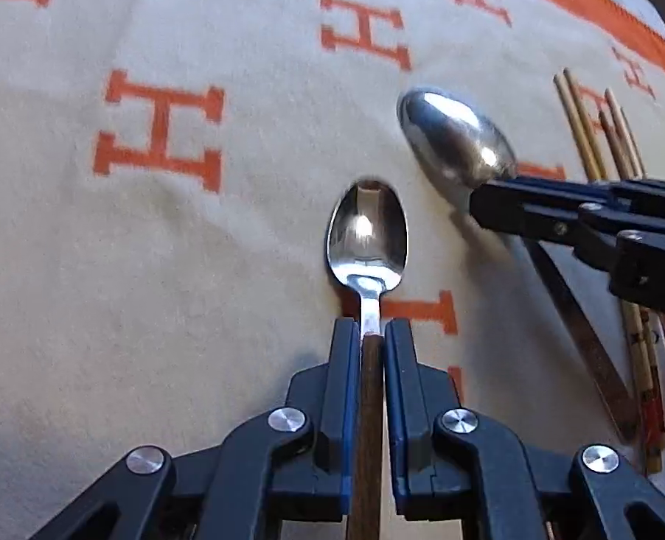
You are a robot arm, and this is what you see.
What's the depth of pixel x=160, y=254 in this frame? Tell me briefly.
Looks like 13.6 cm.
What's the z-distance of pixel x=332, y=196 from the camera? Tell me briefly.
Depth: 16.2 cm.
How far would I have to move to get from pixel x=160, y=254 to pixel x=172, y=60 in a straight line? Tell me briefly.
Approximately 7.9 cm.
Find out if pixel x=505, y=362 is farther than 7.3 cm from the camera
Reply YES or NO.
YES
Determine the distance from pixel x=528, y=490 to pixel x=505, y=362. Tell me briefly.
I'd say 11.1 cm.
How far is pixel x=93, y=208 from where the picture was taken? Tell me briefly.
13.2 cm or so.
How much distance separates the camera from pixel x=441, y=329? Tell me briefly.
I'd estimate 16.2 cm.
